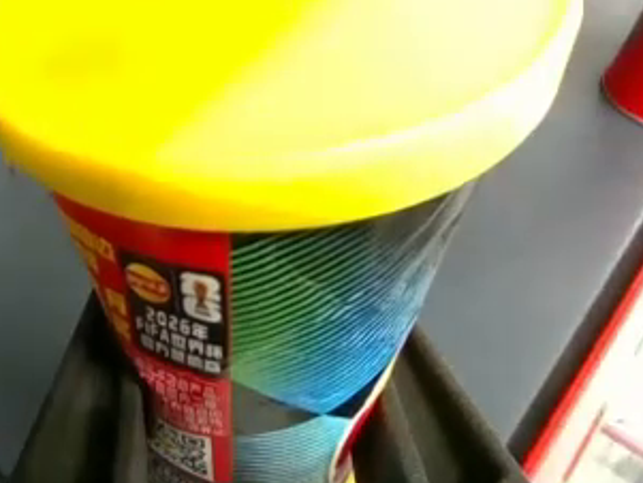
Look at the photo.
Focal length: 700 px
1. depth check: the spot at (x=618, y=37) vs the spot at (x=539, y=445), which is farther
The spot at (x=618, y=37)
2. Which is farther from the spot the photo was taken from, the spot at (x=639, y=116) or the spot at (x=560, y=452)?
The spot at (x=639, y=116)
3. The spot at (x=419, y=396) and the spot at (x=635, y=3): which is further from the camera?
The spot at (x=635, y=3)
4. What's the camera depth reading for the spot at (x=545, y=283)? (in cm)
33.5 cm
